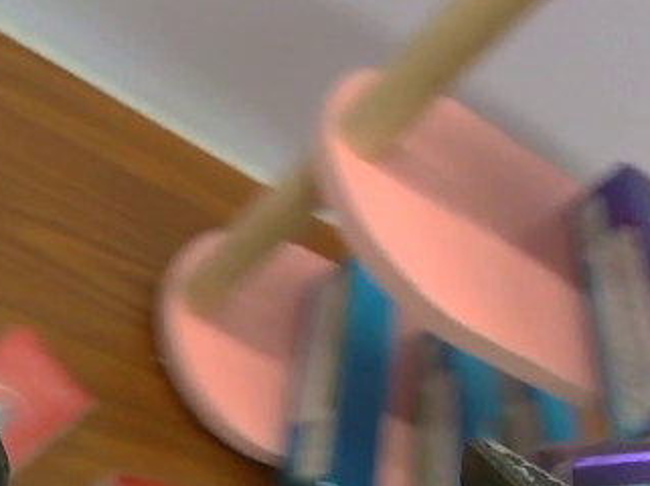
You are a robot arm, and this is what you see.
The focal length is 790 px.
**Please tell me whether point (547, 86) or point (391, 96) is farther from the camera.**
Point (547, 86) is further.

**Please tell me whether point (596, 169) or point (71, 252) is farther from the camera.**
Point (596, 169) is further.

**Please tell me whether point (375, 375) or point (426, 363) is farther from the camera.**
Point (426, 363) is further.

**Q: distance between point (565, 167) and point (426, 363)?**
My estimate is 215 millimetres.

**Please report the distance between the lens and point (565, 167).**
677 millimetres from the camera.

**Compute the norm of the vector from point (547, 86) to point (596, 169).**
I get 96 millimetres.

